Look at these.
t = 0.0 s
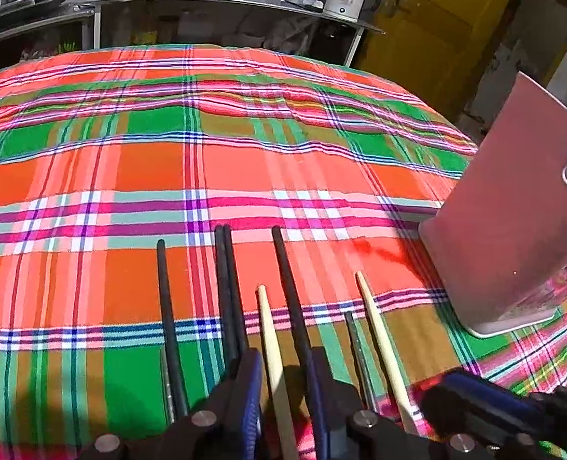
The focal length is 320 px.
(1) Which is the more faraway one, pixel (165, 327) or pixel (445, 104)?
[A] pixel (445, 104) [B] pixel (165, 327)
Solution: [A] pixel (445, 104)
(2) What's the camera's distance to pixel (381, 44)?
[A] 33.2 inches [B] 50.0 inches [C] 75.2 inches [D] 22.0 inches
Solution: [B] 50.0 inches
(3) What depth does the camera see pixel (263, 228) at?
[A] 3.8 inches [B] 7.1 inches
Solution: [B] 7.1 inches
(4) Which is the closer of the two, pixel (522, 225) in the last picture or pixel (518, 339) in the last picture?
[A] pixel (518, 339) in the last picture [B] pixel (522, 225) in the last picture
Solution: [B] pixel (522, 225) in the last picture
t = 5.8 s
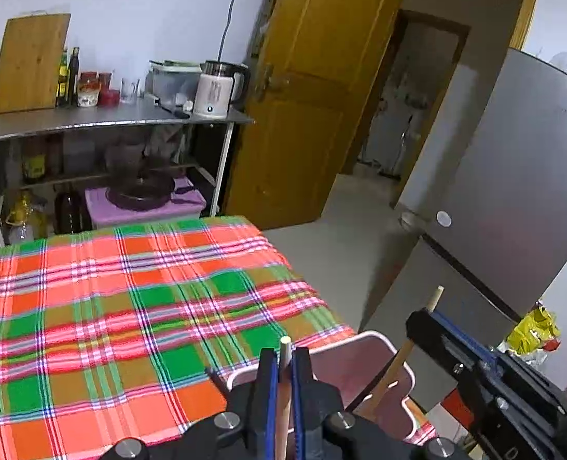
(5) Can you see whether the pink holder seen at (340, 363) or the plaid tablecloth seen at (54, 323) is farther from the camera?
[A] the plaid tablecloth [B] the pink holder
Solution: [A] the plaid tablecloth
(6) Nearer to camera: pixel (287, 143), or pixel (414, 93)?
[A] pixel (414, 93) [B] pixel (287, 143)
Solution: [B] pixel (287, 143)
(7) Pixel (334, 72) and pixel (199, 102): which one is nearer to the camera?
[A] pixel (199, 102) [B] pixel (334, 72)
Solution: [A] pixel (199, 102)
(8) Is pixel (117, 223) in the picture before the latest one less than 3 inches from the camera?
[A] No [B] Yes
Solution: [A] No
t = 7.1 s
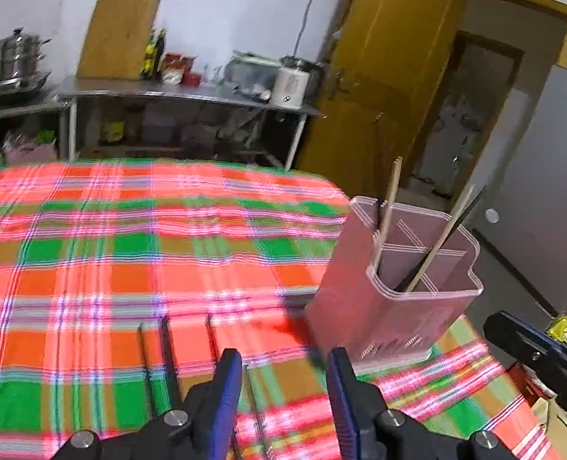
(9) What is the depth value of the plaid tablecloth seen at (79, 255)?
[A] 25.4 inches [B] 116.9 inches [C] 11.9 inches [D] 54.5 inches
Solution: [C] 11.9 inches
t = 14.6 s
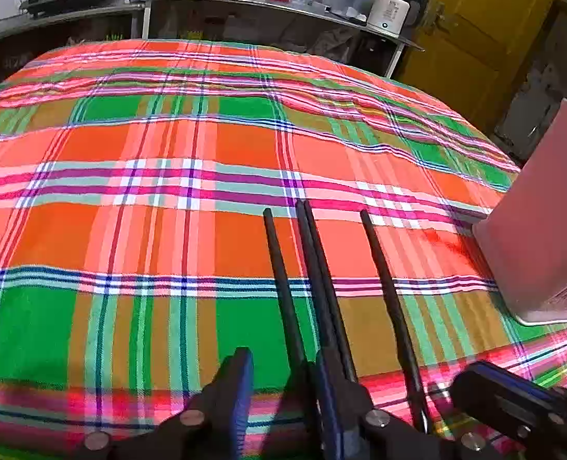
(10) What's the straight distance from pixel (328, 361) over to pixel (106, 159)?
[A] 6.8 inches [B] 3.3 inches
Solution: [A] 6.8 inches
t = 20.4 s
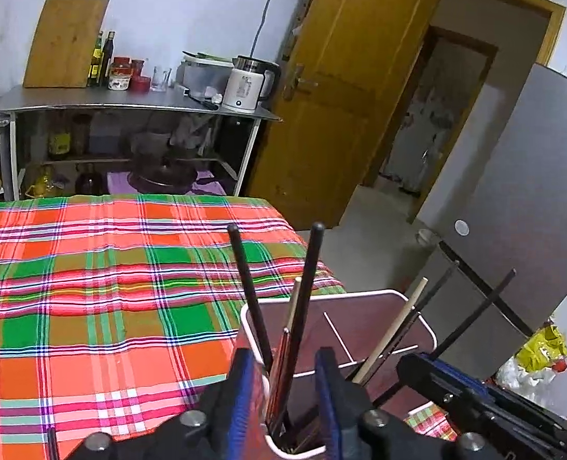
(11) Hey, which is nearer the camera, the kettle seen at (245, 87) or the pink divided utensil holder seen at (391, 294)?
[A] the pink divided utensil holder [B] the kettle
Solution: [A] the pink divided utensil holder
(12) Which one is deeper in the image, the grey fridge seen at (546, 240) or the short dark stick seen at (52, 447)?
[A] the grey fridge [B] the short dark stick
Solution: [A] the grey fridge
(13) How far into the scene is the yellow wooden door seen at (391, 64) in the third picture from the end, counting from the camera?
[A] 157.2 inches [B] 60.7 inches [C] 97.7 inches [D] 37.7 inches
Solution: [B] 60.7 inches
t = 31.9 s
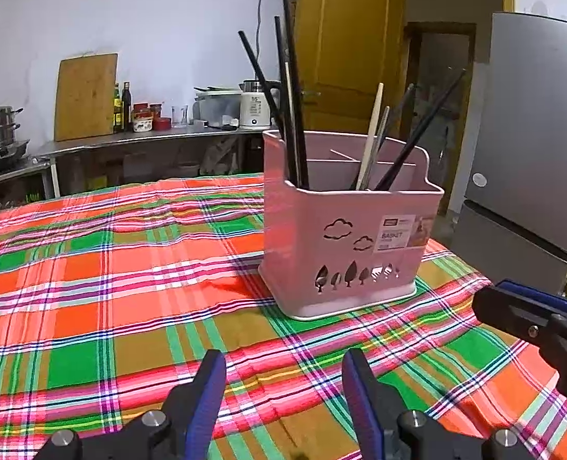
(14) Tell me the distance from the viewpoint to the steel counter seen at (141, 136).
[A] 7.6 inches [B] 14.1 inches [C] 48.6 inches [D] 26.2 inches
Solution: [C] 48.6 inches
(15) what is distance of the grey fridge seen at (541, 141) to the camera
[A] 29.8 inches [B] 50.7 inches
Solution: [A] 29.8 inches
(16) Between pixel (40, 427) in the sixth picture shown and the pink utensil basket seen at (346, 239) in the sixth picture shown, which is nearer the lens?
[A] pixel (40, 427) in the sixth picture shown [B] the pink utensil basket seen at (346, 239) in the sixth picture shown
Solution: [A] pixel (40, 427) in the sixth picture shown
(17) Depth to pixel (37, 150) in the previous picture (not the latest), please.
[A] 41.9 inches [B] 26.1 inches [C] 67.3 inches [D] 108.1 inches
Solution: [A] 41.9 inches
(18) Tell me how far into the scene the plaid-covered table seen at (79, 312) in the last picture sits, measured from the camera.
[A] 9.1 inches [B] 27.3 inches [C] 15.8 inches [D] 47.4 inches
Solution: [A] 9.1 inches
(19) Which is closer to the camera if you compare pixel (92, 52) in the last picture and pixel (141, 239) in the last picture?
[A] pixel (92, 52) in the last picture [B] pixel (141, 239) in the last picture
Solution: [B] pixel (141, 239) in the last picture
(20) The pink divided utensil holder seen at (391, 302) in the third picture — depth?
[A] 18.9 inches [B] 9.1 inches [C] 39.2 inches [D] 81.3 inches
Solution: [B] 9.1 inches
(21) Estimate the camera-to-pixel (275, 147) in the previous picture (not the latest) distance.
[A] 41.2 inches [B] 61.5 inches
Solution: [B] 61.5 inches
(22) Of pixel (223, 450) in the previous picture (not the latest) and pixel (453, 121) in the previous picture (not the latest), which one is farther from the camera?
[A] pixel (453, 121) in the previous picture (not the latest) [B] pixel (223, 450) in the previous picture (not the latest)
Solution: [A] pixel (453, 121) in the previous picture (not the latest)
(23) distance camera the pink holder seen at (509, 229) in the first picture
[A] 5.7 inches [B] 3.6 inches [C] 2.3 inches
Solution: [A] 5.7 inches
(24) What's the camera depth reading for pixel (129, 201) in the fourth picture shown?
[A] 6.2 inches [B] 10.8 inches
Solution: [A] 6.2 inches
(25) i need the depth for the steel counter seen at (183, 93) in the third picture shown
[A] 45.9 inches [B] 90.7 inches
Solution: [A] 45.9 inches
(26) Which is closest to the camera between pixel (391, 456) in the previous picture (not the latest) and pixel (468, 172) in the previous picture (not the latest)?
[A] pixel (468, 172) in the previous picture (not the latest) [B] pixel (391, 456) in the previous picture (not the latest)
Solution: [B] pixel (391, 456) in the previous picture (not the latest)
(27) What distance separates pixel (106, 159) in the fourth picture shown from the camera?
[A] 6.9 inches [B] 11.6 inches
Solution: [A] 6.9 inches
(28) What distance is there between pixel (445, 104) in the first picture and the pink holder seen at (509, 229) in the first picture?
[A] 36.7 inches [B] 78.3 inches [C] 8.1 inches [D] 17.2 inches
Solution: [B] 78.3 inches
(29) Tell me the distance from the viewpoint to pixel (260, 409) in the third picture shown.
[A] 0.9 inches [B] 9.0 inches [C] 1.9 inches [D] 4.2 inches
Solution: [B] 9.0 inches
